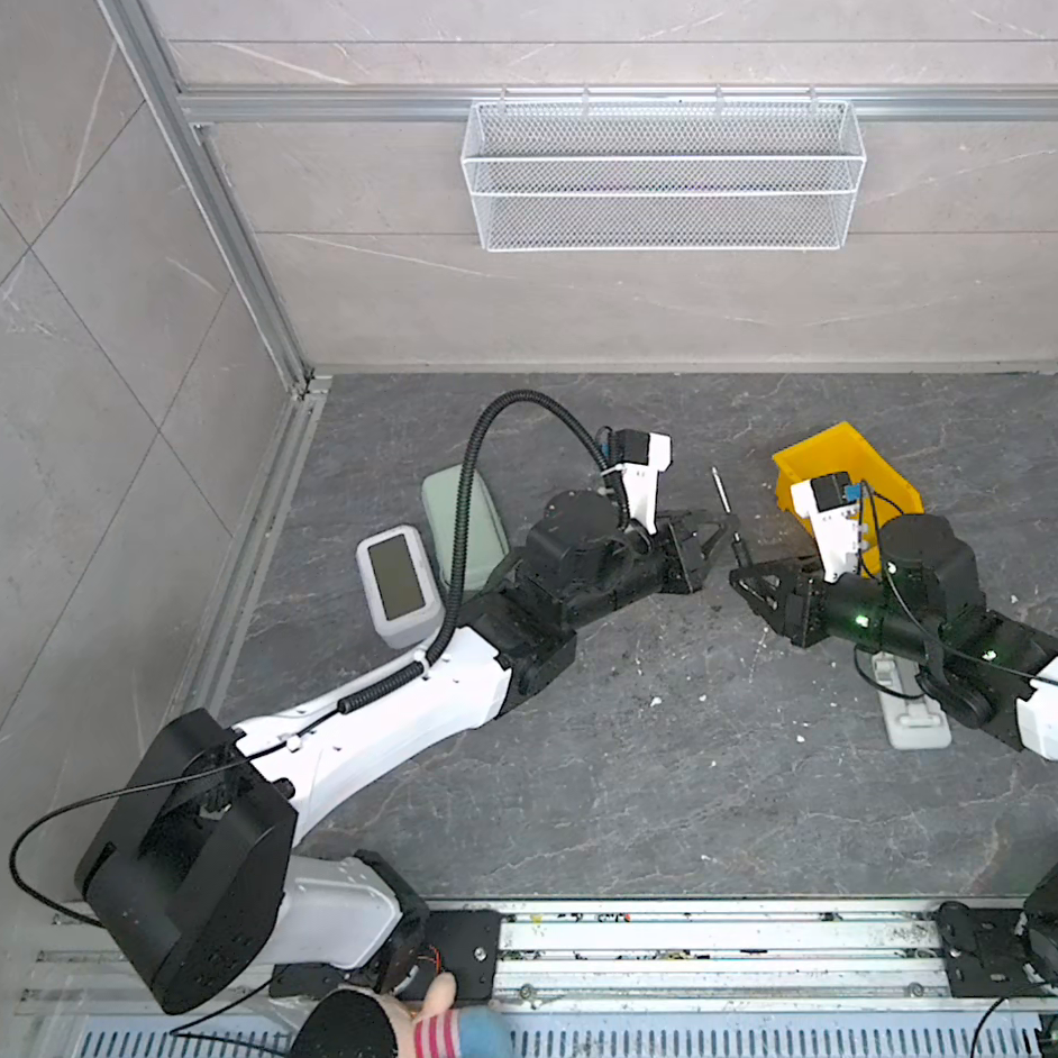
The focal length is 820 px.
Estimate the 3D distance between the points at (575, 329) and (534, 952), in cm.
78.9
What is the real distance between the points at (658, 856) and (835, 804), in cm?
18.8
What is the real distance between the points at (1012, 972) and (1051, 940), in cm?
11.8
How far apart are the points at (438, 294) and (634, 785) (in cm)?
71.2
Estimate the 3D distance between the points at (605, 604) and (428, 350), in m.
0.711
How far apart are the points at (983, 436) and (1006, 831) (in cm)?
53.7
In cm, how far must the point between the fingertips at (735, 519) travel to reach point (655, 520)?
10.6
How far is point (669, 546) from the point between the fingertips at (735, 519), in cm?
10.7
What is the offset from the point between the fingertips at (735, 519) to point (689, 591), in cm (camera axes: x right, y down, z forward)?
-4.8, 5.1, -8.9
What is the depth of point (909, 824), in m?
0.829
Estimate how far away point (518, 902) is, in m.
0.785
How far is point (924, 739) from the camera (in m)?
0.877
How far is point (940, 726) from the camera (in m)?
0.876
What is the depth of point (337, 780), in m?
0.472
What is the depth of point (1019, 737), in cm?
58.3
